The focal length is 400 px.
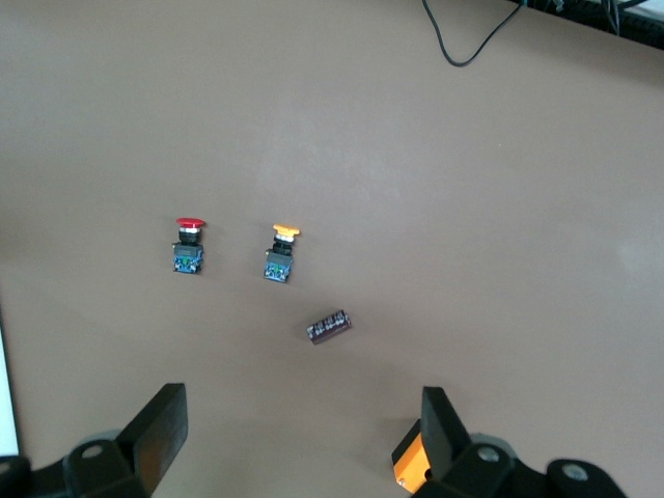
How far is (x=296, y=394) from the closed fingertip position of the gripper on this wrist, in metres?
0.486

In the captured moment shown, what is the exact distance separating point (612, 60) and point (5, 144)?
0.901 meters

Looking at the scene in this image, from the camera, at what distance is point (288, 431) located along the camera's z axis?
624mm

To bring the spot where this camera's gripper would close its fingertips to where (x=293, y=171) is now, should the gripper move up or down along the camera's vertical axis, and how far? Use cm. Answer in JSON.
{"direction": "up", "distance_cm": 17.6}

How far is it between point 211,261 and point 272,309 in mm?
117

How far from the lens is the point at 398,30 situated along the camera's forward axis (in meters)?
0.573

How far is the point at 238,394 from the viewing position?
62.1 centimetres

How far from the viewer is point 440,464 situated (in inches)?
4.79

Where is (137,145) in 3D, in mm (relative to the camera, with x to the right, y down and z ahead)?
(-294, -156, 594)

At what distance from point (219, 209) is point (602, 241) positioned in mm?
571

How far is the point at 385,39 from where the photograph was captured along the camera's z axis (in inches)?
22.62

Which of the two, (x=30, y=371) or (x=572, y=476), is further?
(x=30, y=371)

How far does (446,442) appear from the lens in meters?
0.115

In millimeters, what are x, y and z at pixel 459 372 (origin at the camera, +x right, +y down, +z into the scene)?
(190, 187, 611)

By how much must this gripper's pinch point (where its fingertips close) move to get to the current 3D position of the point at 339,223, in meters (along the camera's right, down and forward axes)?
(0.019, -0.100, 0.433)

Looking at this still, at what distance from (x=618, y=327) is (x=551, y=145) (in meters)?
0.292

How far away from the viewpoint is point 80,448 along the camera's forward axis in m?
0.105

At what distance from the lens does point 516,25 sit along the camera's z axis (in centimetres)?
56.9

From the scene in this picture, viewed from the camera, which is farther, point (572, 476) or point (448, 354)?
point (448, 354)

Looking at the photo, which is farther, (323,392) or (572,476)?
(323,392)

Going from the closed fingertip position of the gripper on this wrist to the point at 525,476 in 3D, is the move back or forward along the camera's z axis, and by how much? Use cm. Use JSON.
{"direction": "back", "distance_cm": 6.1}

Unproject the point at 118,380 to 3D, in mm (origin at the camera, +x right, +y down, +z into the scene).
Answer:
(-338, 203, 623)

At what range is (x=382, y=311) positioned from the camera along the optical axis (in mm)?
606

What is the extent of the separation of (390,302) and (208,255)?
0.284 metres

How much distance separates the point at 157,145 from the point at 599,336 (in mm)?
723
